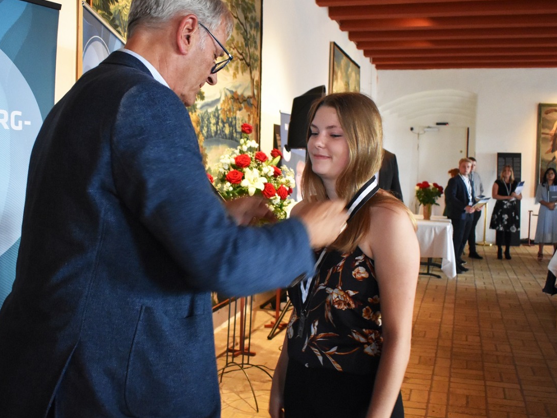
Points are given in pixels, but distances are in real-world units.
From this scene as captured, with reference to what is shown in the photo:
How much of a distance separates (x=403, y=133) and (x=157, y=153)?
50.5 ft

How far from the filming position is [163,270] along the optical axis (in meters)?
1.05

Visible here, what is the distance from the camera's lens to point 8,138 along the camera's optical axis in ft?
7.21

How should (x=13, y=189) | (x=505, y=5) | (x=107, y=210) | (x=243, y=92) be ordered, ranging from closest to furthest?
(x=107, y=210), (x=13, y=189), (x=243, y=92), (x=505, y=5)

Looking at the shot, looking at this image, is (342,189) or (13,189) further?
(13,189)

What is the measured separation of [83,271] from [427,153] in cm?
1543

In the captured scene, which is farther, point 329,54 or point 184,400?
point 329,54

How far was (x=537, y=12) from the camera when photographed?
28.8ft

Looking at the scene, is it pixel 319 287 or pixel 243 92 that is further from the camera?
pixel 243 92

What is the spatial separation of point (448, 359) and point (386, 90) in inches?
423

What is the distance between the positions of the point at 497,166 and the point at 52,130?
47.2 ft

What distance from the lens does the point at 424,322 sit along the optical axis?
20.8 ft

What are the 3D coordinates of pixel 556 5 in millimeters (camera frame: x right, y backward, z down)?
(3985, -8634, -2924)

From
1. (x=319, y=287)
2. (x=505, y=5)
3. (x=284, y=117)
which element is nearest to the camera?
(x=319, y=287)

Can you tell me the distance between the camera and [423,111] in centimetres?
1548

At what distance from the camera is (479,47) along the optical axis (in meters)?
11.6

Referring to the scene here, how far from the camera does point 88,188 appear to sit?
3.27 feet

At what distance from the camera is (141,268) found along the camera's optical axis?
1.03 metres

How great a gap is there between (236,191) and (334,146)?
2.02 meters

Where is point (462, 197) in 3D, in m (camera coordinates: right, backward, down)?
(3.06, -9.99, -0.19)

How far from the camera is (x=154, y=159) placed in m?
0.97

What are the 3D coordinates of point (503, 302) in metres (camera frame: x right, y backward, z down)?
(2.79, -7.46, 1.17)

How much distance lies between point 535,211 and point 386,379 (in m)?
14.0
